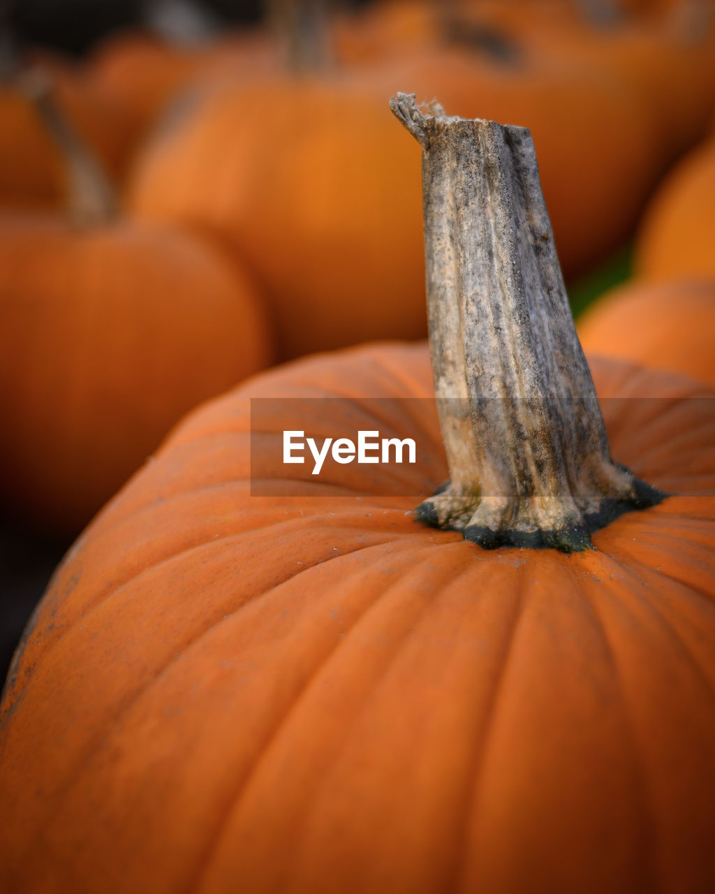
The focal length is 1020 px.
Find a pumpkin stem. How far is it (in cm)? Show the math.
Position in the image: (507, 350)
Opposite edges: (458, 118), (554, 547)
Apparent span = sqrt((554 - 458)^2 + (547 - 118)^2) = 440 px
Real span ≈ 10.0 cm
Depth = focal length * real span / apparent span = 1020 * 10.0 / 440 = 23.2 cm
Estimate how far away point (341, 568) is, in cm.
22.0
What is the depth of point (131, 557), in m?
0.244
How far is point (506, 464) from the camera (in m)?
0.231
